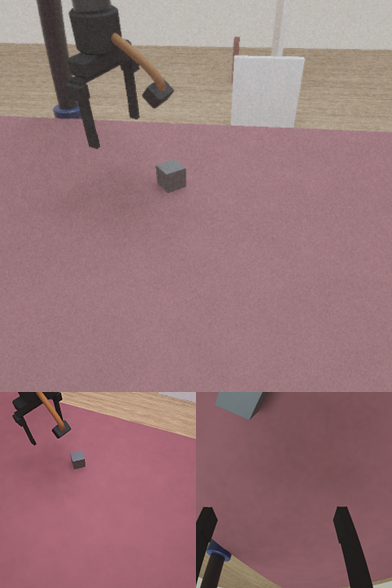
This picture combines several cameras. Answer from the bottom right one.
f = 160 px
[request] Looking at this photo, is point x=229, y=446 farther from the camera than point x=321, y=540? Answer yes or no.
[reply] no
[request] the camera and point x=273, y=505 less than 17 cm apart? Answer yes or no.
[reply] no
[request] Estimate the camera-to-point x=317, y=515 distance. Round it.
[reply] The camera is 30 cm from point x=317, y=515.
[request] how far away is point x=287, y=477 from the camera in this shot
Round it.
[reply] About 24 cm from the camera.
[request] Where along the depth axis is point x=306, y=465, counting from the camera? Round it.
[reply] Roughly 23 cm from the viewpoint.
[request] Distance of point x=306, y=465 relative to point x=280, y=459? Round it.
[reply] About 4 cm.
